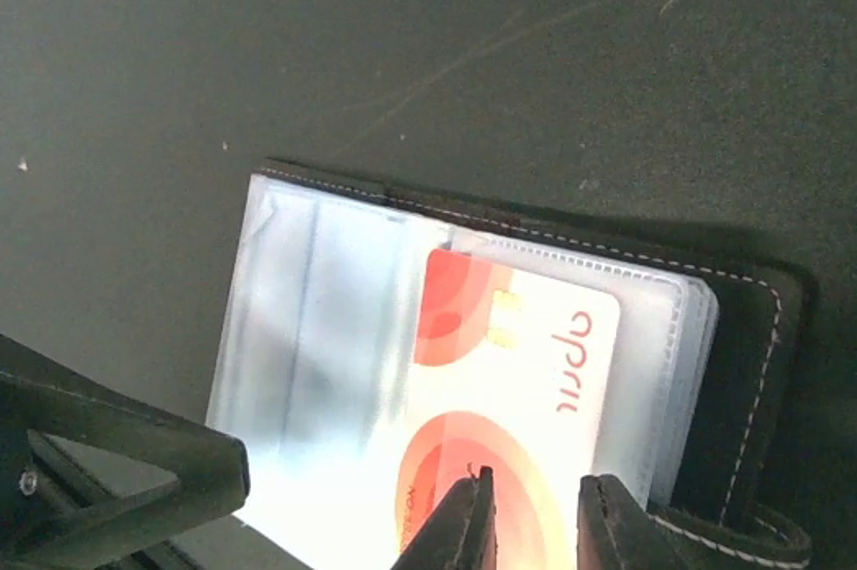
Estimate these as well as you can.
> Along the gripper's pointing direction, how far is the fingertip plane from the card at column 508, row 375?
0.037 meters
